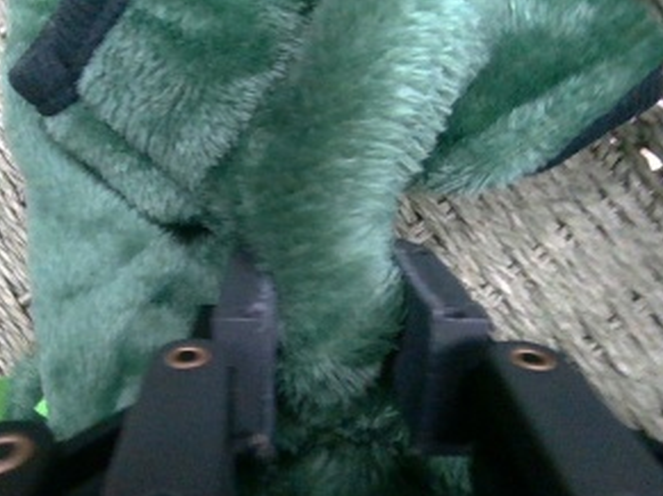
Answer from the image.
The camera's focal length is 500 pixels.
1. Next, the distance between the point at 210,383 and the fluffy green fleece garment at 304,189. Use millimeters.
The segment joining the point at 210,383 and the fluffy green fleece garment at 304,189 has a length of 39 millimeters.
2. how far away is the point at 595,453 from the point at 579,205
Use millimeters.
Going straight from the point at 579,205 to the point at 595,453 covers 112 millimeters.
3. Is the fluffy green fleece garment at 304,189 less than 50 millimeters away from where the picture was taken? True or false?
false
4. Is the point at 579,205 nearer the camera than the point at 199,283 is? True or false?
false
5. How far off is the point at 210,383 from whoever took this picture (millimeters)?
The scene depth at the point at 210,383 is 65 millimeters.
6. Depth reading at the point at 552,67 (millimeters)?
The scene depth at the point at 552,67 is 97 millimeters.
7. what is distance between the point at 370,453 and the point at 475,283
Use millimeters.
The point at 475,283 lies at a distance from the point at 370,453 of about 69 millimeters.
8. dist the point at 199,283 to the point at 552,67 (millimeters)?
In the real scene, the point at 199,283 and the point at 552,67 are separated by 80 millimeters, point to point.
